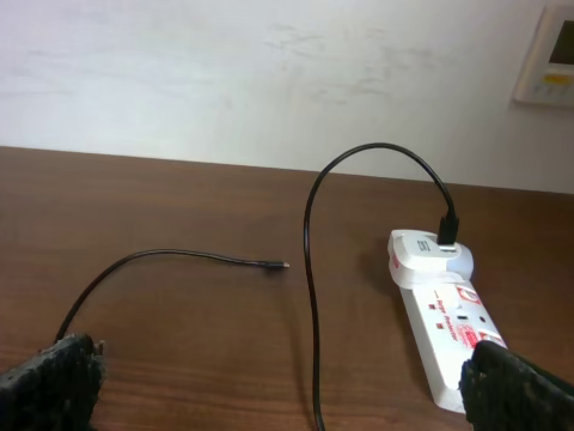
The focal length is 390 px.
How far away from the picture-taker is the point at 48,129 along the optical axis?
1.962 ft

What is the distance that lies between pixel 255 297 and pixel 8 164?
0.451 m

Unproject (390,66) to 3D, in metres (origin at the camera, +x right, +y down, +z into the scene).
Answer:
(0.145, -0.209, 0.542)

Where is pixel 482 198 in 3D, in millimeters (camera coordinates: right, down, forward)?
(299, -26, 592)

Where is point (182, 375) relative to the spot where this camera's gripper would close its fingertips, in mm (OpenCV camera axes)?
(-76, 82, 188)

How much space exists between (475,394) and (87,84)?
2.045 feet

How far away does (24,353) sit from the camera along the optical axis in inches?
11.28

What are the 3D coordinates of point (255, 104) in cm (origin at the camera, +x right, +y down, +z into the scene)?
(-4.7, -16.3, 57.3)

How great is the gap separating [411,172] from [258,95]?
0.271 m

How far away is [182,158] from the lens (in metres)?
0.619

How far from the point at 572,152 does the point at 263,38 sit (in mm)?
502

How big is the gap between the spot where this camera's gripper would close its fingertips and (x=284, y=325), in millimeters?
247

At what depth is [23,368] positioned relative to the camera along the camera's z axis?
0.073 m

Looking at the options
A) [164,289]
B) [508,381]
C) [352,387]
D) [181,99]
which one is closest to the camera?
[508,381]

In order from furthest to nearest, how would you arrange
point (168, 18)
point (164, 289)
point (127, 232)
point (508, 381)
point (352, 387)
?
point (168, 18) > point (127, 232) > point (164, 289) > point (352, 387) > point (508, 381)

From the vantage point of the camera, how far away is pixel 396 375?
298 mm

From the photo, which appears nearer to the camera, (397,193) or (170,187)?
(170,187)

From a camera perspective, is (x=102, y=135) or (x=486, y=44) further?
(x=102, y=135)

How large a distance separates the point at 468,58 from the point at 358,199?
24.6 cm

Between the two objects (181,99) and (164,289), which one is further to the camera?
(181,99)

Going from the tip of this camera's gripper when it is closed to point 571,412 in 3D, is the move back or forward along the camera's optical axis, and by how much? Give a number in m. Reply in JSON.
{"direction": "back", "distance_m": 0.033}

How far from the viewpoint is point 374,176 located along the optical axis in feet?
2.064

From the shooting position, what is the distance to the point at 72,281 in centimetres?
35.9

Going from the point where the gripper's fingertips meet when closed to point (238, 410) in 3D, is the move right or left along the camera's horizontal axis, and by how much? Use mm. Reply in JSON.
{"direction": "left", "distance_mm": 33}

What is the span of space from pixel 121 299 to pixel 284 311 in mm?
145

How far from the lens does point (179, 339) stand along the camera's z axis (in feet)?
1.020

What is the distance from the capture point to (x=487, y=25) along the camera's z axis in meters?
0.513
